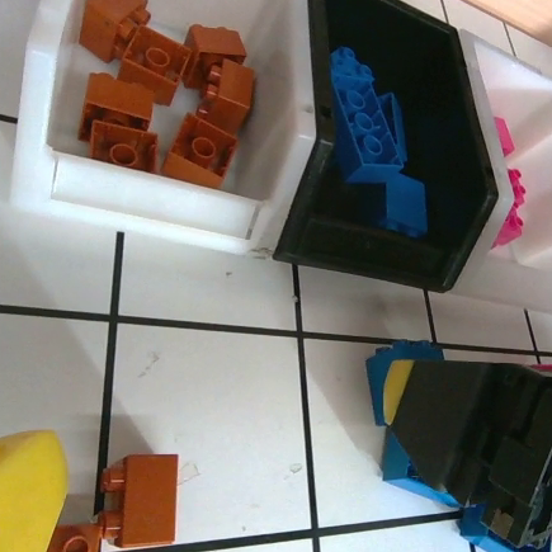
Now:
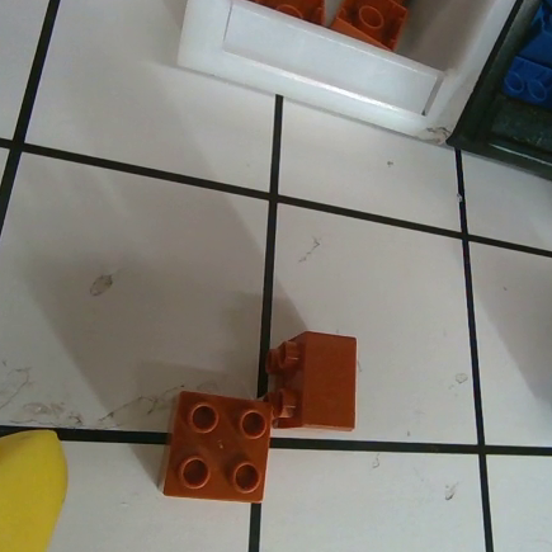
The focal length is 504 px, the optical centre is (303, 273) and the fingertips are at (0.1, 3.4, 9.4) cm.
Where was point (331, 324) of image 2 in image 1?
[168, 434]
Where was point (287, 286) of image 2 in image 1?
[126, 402]
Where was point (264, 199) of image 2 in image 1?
[105, 322]
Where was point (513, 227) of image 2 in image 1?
[346, 321]
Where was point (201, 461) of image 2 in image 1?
out of view
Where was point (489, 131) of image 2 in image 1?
[307, 247]
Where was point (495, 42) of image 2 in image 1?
[300, 178]
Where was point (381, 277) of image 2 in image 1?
[219, 382]
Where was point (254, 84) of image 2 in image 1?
[90, 222]
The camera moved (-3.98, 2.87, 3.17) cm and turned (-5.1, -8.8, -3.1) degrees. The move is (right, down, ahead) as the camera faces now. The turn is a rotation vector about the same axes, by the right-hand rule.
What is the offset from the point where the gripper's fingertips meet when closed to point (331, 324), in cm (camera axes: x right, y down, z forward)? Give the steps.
Same point in image 1: (168, 434)
Lens distortion: small
Corrected for the turn = (168, 434) rotated by (5.1, 8.8, 3.1) degrees = (244, 377)
Disparity in x = 244 - 331 = -87 px
Pixels from centre = 244 - 303 = -59 px
Depth = (focal length * move right - pixels from centre * move ahead) / disparity = (504 * (-3.98) - (-59) * 3.17) / (-87) = (-2005.92 - (-187.03)) / (-87) = -1818.89 / (-87) = 20.9 cm
Right of the camera = (x - centre x) * depth / focal length = (331 - 303) * 20.9 / 504 = 1.2 cm
Down from the camera = (y - centre y) * depth / focal length = (324 - 273) * 20.9 / 504 = 2.1 cm
From the fingertips = (right, down, depth) - fingertips = (1.2, 2.1, 20.9) - (0.1, 3.4, 9.4) = (1.1, -1.3, 11.5) cm
Is that point where the fingertips would close? no
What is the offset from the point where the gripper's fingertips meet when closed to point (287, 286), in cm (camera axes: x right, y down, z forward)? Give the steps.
Same point in image 1: (126, 402)
Lens distortion: small
Corrected for the turn = (126, 402) rotated by (5.1, 8.8, 3.1) degrees = (206, 344)
Disparity in x = 206 - 287 = -81 px
Pixels from centre = 206 - 303 = -97 px
Depth = (focal length * move right - pixels from centre * move ahead) / disparity = (504 * (-3.98) - (-97) * 3.17) / (-81) = (-2005.92 - (-307.49)) / (-81) = -1698.43 / (-81) = 21.0 cm
Right of the camera = (x - centre x) * depth / focal length = (287 - 303) * 21.0 / 504 = -0.7 cm
Down from the camera = (y - centre y) * depth / focal length = (286 - 273) * 21.0 / 504 = 0.5 cm
From the fingertips = (right, down, depth) - fingertips = (-0.7, 0.5, 21.0) - (0.1, 3.4, 9.4) = (-0.8, -2.9, 11.6) cm
Is that point where the fingertips would close? no
